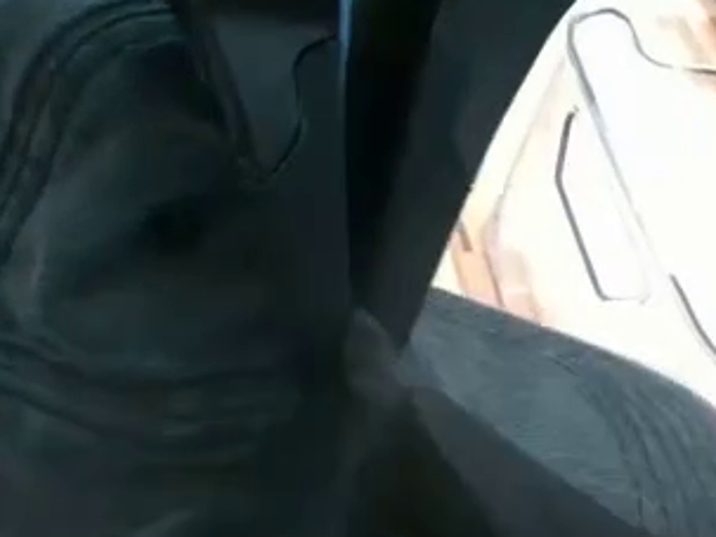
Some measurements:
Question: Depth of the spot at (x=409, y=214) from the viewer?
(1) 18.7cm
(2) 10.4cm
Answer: 2

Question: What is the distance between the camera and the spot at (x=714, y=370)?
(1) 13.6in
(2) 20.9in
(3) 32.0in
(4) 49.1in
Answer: 1

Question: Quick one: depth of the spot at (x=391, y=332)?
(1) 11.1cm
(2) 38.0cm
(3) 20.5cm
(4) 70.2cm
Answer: 1

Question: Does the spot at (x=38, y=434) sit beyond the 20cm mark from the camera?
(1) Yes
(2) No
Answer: 2

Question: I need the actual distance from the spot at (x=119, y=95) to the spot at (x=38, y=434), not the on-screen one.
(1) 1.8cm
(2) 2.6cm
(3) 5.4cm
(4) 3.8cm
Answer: 3

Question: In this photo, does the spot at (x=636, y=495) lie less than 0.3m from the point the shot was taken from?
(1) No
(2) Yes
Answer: 2

